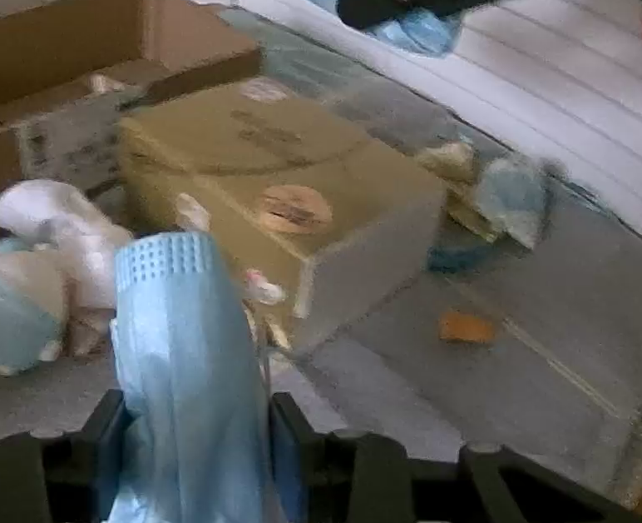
**The surface at <106, 153> from the blue face mask @ <182, 356>, distance? Round it. Answer 'None' if you can't see it.**
About 0.22 m.

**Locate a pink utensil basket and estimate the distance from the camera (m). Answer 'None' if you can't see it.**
None

**Where in the image do you see a closed tan box, and how far from the camera (in m)? Answer 'None' if you can't see it.**
<274, 191>, 0.25 m

